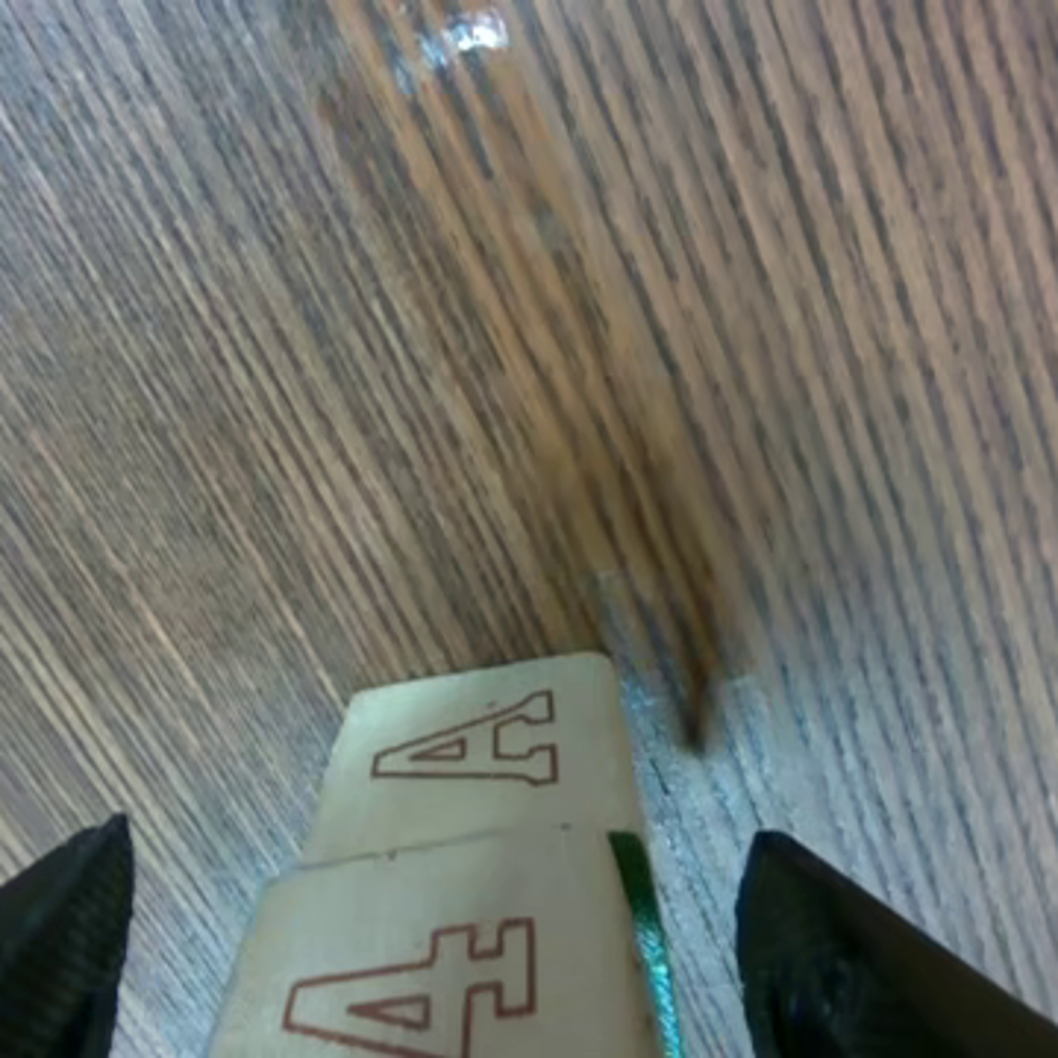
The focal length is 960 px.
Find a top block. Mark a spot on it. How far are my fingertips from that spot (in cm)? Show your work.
Where the fingertips would meet: at (432, 877), depth ≈ 9.5 cm
Top block: at (480, 750), depth ≈ 9.0 cm
Forward = object depth − fingertip depth = 9.0 − 9.5 = -0.5 cm
Right of the fingertips ≈ 0.5 cm
Down from the fingertips ≈ -1.4 cm
Total distance = √(forward² + right² + down²) = √((-0.5)² + 0.5² + (-1.4)²) = 1.6 cm
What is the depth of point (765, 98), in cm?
8.3
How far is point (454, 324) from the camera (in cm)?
9.2
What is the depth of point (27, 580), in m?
0.11
